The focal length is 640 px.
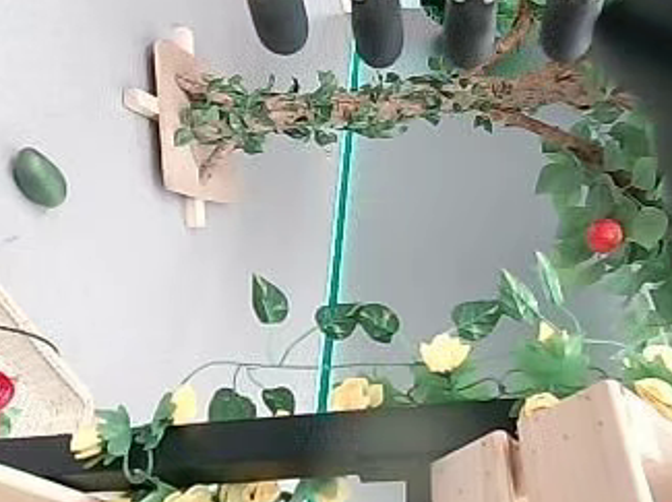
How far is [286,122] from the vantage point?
1569 mm

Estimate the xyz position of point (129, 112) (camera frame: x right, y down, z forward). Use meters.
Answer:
(-0.430, -0.296, 1.476)

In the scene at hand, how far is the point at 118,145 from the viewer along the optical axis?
4.664 ft

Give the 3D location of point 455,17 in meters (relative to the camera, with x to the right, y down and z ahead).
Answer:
(0.033, -0.064, 0.173)

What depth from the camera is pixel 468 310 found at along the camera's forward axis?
0.381 m

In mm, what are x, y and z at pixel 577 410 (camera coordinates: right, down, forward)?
(96, 64, 244)

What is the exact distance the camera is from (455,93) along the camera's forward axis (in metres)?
1.385

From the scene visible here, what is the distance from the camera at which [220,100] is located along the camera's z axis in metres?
1.653

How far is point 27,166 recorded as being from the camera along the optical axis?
1113 millimetres

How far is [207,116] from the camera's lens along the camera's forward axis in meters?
1.638

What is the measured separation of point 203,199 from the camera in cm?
164.6

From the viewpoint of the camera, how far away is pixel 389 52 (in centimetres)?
19.1
